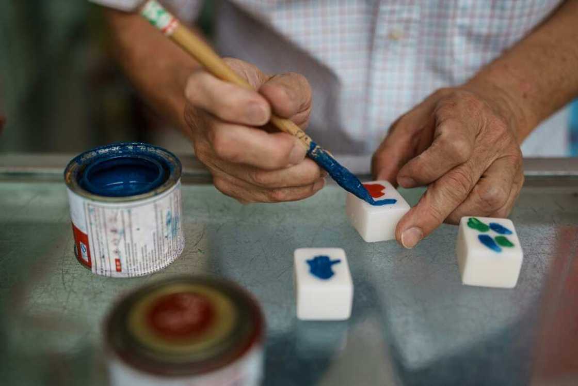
teleop here, will the paint tin at column 125, row 208 fit between the pads at 3.9 cm open? Return a boolean.
Answer: false
Figure out the length of the circular can lid at column 184, row 326. Measure in centimetres. Roughly is fine.
Answer: 8 cm
Estimate how far the paint tin at column 125, row 208 lies from the circular can lid at column 184, row 326 in the physical scene. Measure in centimetres. Roughly is fine.
Answer: 9 cm
